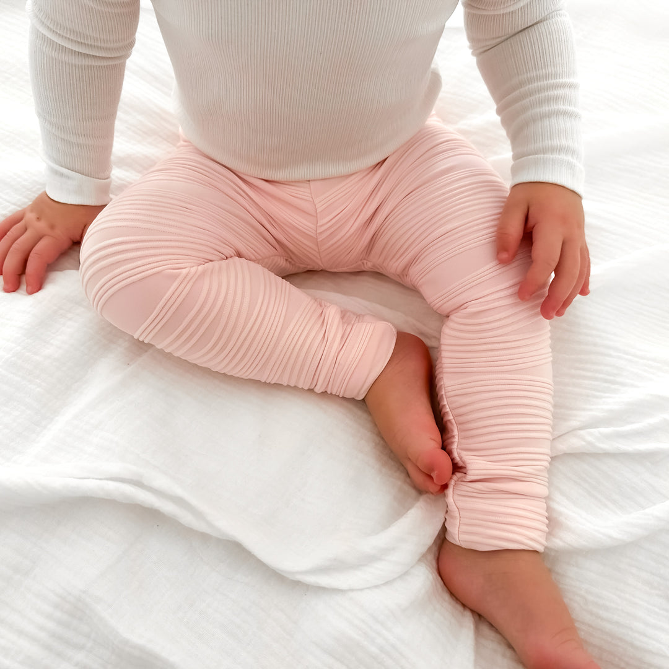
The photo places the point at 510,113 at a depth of 71 centimetres.
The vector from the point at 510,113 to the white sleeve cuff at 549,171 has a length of 7 centimetres.
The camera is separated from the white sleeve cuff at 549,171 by 67 centimetres.
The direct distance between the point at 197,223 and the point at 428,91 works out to 21 centimetres.
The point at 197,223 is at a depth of 68 centimetres.
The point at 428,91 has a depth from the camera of 73 centimetres.
